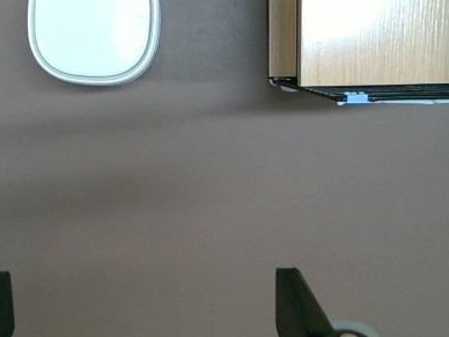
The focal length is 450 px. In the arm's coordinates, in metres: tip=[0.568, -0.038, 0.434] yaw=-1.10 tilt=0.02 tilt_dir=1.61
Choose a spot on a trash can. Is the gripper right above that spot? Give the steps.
Trash can: at (93, 19)
Going straight down, the gripper lands at: (176, 112)
Gap right in the picture ≈ -0.077 m
Gap up in the picture ≈ 0.112 m
Picture right, in the arm's axes = (cos(yaw), sin(yaw)) = (cos(-1.10), sin(-1.10)) = (0.454, -0.891)
Picture up, in the arm's axes = (-sin(yaw), cos(yaw)) = (0.891, 0.454)
Move = gap right × picture right + gap up × picture up = -0.077 × (0.454, -0.891) + 0.112 × (0.891, 0.454) = (0.065, 0.119) m
New position = tip + move = (0.568, -0.038) + (0.065, 0.119) = (0.633, 0.081) m
Length of the move = √(0.065² + 0.119²) = 0.136 m
Lined up (within 0.02 m)? 0.136 ≥ 0.02, so no
